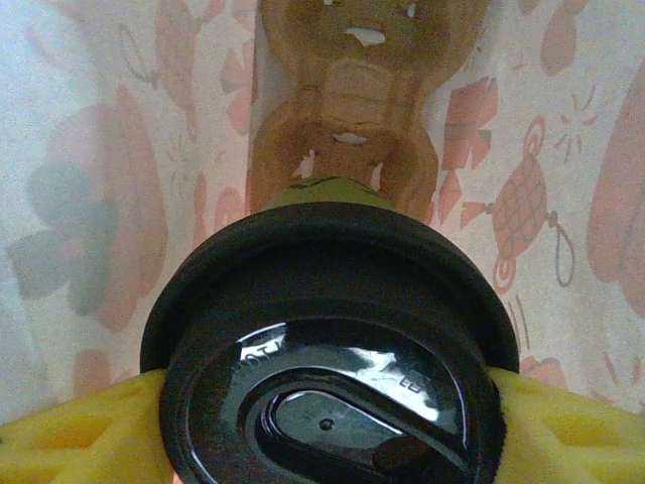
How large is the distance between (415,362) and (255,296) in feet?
0.104

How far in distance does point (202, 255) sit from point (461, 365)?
5.3cm

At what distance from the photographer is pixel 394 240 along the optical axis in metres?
0.077

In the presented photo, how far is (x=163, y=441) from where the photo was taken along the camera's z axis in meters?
0.082

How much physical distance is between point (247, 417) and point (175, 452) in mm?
17

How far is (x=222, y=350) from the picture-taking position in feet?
0.233

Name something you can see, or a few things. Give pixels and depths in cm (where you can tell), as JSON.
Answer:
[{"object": "cup carrier", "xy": [353, 101]}, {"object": "lidded coffee cup", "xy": [333, 333], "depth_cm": 7.1}]

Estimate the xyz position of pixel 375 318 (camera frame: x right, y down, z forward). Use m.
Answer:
(0.010, 0.013, 0.068)

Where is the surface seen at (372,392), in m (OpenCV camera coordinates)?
(0.010, 0.028, 0.075)

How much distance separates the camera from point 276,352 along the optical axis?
7.2cm

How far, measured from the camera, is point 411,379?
2.91 inches

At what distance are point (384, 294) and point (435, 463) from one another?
1.56 inches

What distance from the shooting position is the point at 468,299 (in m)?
0.084

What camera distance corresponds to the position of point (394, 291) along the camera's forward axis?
0.235 ft

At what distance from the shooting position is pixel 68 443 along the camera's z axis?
0.071 metres
